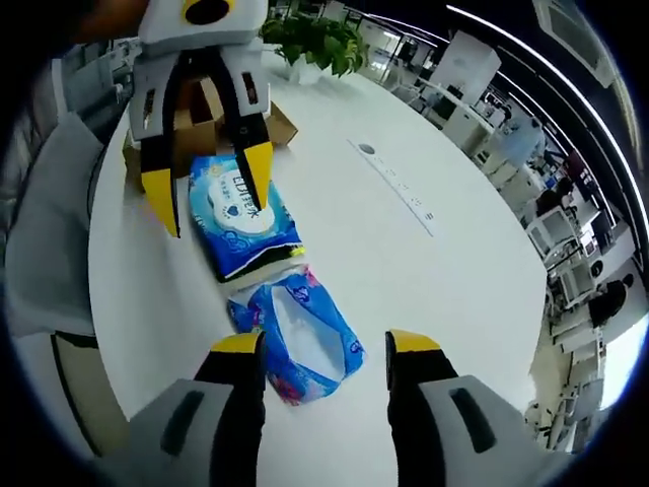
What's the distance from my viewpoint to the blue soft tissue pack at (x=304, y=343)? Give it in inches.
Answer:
About 7 in
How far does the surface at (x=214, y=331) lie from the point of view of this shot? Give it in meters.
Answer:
About 0.20 m
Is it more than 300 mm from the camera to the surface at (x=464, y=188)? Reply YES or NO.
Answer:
YES
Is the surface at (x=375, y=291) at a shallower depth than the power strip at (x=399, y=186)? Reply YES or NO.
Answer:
YES
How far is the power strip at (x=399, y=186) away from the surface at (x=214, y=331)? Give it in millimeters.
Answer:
About 416 mm
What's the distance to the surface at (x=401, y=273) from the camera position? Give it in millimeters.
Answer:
About 307 mm
